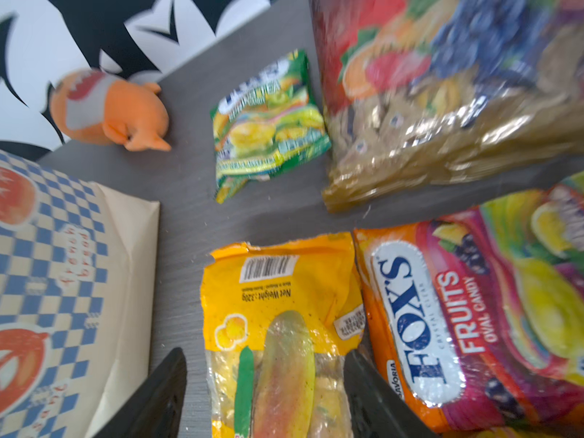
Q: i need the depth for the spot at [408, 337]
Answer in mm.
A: 176mm or so.
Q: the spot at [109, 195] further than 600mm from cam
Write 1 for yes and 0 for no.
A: 0
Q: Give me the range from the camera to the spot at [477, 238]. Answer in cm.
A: Depth: 17.6cm.
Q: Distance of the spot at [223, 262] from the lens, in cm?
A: Around 20.2cm.
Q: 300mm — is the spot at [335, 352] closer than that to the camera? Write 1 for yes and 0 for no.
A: 1
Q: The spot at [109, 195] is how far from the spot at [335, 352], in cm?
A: About 27.1cm apart.
